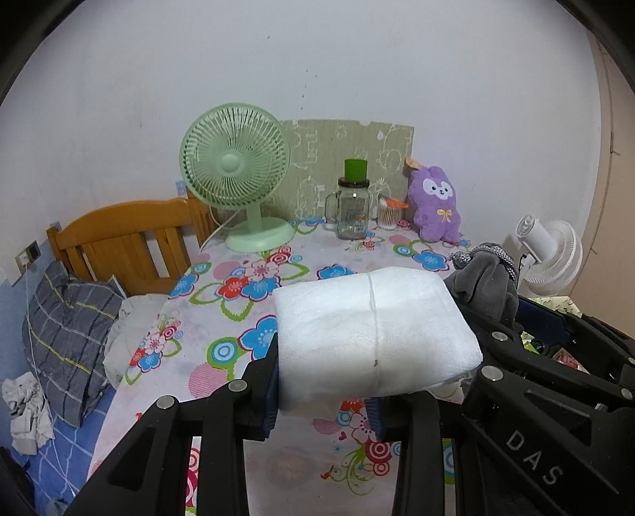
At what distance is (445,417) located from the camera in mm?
63

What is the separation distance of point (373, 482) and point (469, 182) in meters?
0.79

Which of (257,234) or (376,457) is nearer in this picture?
(376,457)

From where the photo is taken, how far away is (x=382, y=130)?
0.55 metres

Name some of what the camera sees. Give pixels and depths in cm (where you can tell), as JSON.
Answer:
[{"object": "pillow", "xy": [67, 337]}, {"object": "folded white towel", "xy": [369, 330], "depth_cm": 8.6}, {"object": "flowered table", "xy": [246, 278], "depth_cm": 45.0}]

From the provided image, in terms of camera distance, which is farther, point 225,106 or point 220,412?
point 225,106

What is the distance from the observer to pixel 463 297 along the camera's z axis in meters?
0.10

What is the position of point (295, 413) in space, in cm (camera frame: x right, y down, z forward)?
(-1.0, 5.4, 8.6)

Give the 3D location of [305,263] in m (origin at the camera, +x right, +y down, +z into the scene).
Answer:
(-0.029, -0.028, 0.492)

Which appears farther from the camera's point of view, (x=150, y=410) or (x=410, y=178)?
(x=410, y=178)

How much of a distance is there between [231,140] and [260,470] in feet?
1.56

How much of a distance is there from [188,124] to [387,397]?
0.74 meters

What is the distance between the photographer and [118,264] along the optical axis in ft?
2.28

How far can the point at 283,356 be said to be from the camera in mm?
89

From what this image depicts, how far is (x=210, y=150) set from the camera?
36.3 cm

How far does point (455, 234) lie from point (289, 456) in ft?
1.97

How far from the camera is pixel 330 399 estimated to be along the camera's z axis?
0.08 meters

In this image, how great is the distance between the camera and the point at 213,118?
33.5 cm
